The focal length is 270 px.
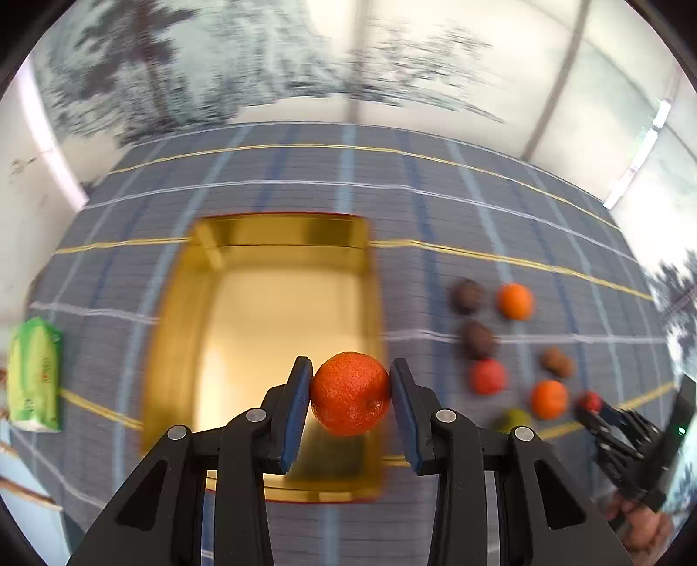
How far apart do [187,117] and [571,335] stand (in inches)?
35.00

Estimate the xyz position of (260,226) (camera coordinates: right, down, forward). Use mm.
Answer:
(-89, -69, 252)

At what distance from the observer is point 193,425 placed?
0.181 m

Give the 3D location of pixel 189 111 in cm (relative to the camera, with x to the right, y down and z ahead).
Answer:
(-40.1, -46.1, 46.1)

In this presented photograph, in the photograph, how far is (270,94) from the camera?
47.4 cm

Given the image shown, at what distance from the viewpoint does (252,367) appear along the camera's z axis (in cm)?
21.5

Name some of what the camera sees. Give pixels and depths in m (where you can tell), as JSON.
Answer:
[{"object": "green packet", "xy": [34, 375]}, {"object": "gold-lined tin", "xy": [174, 340], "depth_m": 0.200}, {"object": "tangerine", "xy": [350, 393], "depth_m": 0.103}]

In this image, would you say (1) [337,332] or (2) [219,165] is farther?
(2) [219,165]

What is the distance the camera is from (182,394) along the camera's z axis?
0.193m

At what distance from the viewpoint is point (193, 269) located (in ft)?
0.763

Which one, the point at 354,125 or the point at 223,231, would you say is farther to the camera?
the point at 354,125

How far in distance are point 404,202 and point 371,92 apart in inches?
15.03

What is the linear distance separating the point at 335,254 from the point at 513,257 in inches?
9.34

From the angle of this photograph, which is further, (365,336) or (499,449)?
(365,336)

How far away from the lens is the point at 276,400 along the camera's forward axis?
84 mm

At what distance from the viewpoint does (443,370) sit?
227 millimetres

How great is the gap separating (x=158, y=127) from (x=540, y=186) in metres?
0.942

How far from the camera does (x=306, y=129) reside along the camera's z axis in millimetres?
432
